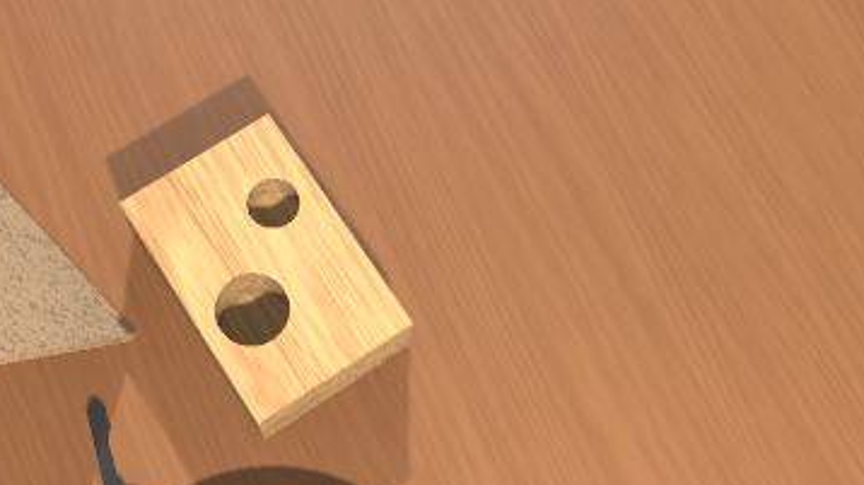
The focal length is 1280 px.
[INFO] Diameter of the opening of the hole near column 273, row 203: 17 mm
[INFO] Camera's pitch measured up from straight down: 18°
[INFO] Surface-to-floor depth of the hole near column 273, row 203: 14 mm
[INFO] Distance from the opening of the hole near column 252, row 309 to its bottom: 25 mm
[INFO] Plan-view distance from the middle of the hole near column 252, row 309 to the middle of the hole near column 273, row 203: 36 mm
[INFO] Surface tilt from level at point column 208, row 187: 0°
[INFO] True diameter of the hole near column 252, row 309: 24 mm
